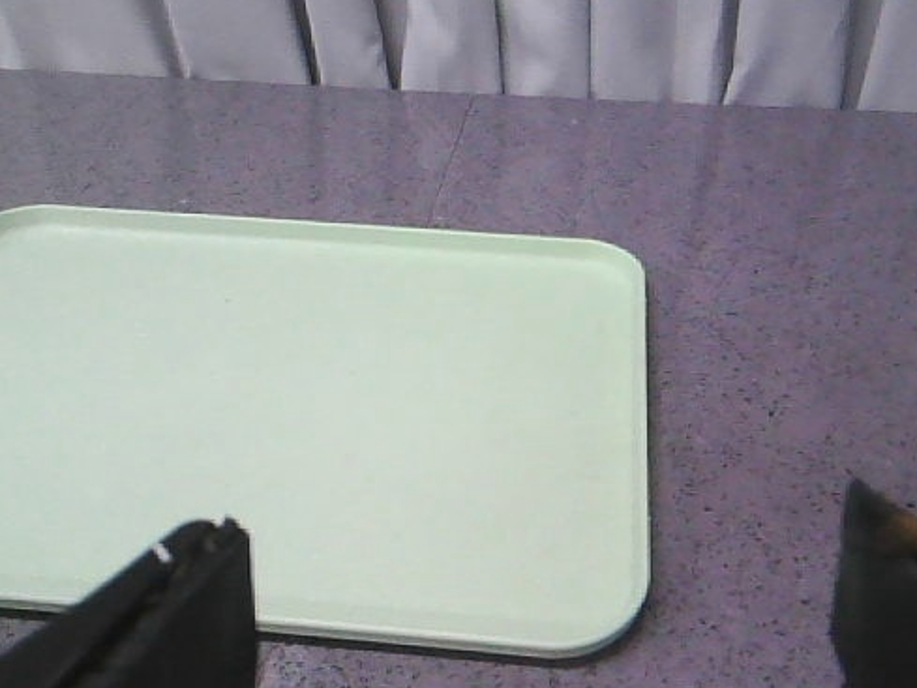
How far away is the tray near <409, 405> from the hand's fingertips in centimetres? Answer in JSON.
Answer:
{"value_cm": 30.4}
